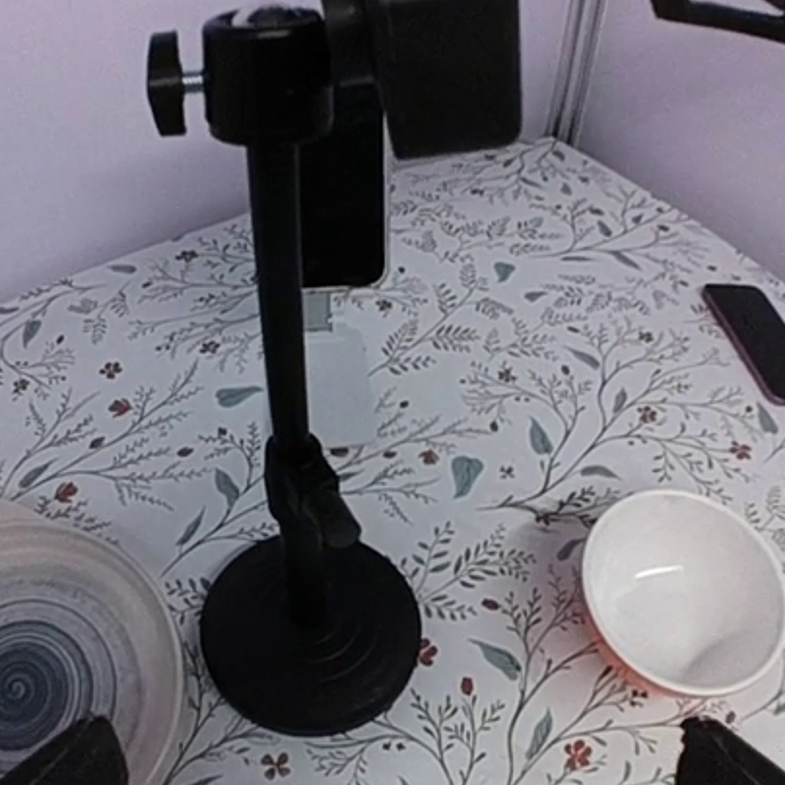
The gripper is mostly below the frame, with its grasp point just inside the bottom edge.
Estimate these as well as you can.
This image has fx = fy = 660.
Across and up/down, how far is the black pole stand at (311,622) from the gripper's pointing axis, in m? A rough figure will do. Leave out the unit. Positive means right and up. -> [-0.04, -0.13]
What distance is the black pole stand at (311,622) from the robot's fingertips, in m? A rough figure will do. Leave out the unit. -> 0.22
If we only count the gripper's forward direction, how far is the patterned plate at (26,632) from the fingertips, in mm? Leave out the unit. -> 164
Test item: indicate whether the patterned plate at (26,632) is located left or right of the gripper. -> left
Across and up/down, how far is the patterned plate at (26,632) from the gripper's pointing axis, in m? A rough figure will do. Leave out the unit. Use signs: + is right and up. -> [-0.20, -0.14]
